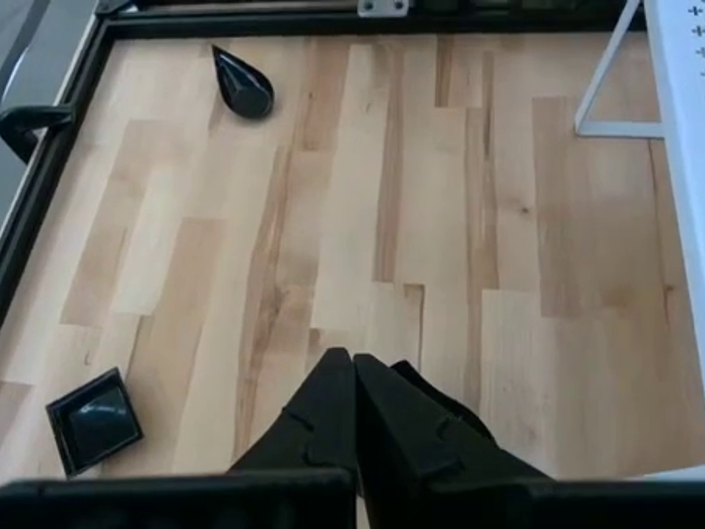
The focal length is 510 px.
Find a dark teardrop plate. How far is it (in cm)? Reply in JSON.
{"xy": [242, 83], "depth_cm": 49.6}
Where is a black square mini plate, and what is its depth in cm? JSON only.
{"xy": [94, 420], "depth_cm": 38.3}
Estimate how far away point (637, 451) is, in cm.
33.6
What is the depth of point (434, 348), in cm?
38.3
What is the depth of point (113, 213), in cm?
47.4
